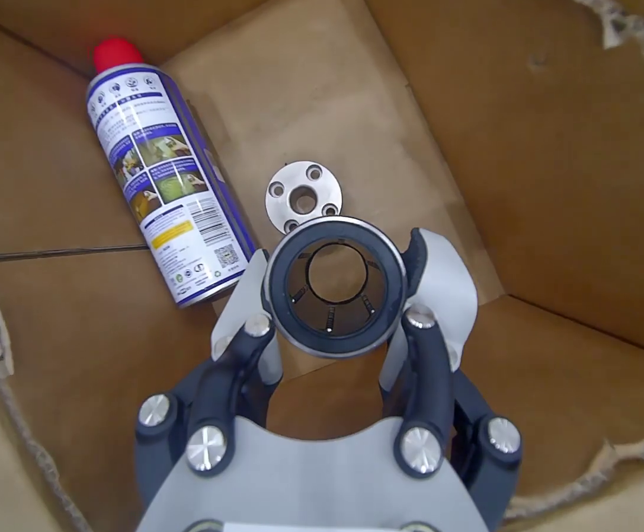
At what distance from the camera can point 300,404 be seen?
7.90 inches

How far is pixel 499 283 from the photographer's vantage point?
0.211m

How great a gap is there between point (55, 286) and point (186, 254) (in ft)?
0.205

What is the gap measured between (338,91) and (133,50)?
150mm

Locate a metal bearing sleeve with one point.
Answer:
(342, 323)

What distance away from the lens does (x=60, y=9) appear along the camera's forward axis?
0.470 feet

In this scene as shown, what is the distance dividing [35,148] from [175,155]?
7.0cm

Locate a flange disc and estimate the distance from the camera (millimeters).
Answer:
[304, 196], 213 millimeters

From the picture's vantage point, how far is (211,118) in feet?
0.723

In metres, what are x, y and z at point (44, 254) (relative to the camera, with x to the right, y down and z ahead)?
(-0.131, -0.005, 0.127)

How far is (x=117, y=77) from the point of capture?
0.534 ft

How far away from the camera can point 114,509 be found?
0.110 m

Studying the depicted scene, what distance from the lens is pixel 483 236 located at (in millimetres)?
204

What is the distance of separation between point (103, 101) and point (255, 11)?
13.4cm

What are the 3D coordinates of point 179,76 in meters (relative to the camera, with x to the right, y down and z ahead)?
(-0.117, -0.153, 0.218)

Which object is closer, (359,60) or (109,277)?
(109,277)

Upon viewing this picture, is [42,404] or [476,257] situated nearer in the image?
[42,404]

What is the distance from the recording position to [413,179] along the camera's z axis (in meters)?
0.210

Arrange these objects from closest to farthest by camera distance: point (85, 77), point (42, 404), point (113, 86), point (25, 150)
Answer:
point (42, 404)
point (25, 150)
point (113, 86)
point (85, 77)
